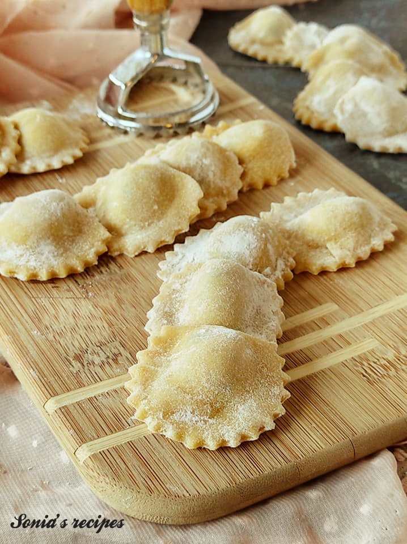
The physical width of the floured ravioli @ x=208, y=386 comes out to 63 mm.
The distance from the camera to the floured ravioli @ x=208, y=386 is 451 mm.
